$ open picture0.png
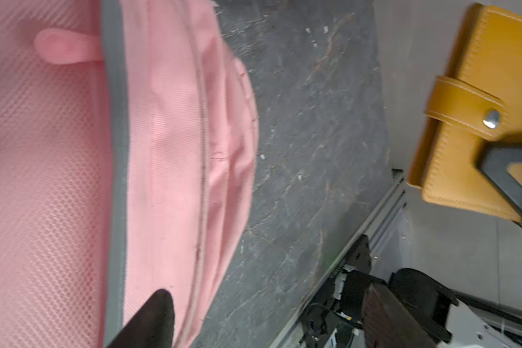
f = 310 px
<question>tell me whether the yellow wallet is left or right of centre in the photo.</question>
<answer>Right</answer>
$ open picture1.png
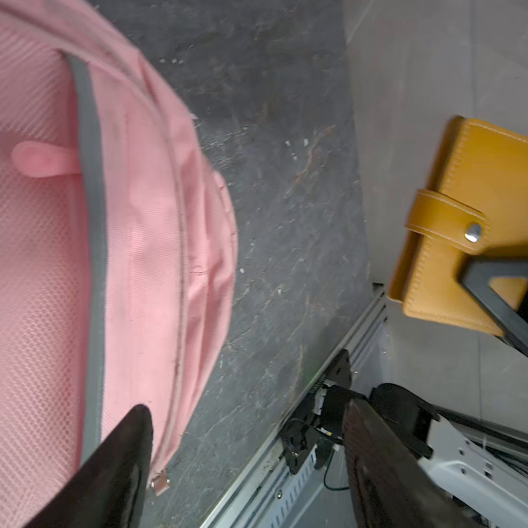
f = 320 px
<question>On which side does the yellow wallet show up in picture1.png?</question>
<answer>Right</answer>
